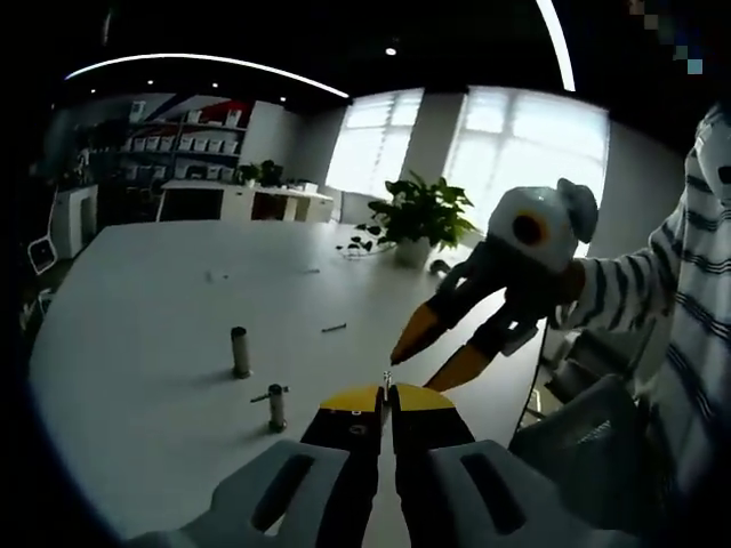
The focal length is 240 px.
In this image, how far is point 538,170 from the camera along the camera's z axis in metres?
1.91

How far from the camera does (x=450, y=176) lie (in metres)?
2.57

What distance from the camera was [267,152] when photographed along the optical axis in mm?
4356

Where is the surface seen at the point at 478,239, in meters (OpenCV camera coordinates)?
(1.019, -0.432, 2.438)

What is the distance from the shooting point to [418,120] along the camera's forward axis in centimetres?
267.2

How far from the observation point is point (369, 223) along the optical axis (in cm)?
186.8

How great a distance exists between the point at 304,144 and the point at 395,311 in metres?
5.44

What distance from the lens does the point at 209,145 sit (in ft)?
10.72

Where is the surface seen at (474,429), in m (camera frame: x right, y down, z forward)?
(0.122, 0.201, 0.262)

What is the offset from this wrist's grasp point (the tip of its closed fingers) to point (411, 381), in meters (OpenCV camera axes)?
(0.039, 0.092, 0.217)

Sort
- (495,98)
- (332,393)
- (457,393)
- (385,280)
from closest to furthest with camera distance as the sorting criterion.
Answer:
(332,393) → (457,393) → (385,280) → (495,98)

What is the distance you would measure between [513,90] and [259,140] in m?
4.80

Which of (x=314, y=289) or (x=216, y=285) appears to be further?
(x=314, y=289)

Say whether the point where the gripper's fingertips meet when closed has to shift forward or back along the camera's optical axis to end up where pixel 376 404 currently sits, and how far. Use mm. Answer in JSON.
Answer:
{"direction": "back", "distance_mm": 24}

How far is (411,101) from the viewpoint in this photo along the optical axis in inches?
111.92

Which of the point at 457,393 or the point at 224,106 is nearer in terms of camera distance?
the point at 457,393

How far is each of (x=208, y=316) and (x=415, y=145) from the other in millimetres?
3098

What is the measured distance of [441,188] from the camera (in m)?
0.84

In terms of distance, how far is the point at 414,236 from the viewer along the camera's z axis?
82.8 centimetres

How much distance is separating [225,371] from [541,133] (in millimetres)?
2936

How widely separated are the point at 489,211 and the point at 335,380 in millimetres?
2505

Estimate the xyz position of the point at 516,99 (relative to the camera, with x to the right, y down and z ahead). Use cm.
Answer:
(152.2, -204.3, 186.7)

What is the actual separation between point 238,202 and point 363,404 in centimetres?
298.1

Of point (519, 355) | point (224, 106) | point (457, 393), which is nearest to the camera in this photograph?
point (457, 393)

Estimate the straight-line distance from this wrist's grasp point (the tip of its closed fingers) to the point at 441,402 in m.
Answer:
0.03

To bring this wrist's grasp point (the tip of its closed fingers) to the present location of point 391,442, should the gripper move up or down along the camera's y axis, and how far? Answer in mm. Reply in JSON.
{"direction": "down", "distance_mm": 123}

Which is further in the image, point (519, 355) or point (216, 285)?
point (519, 355)
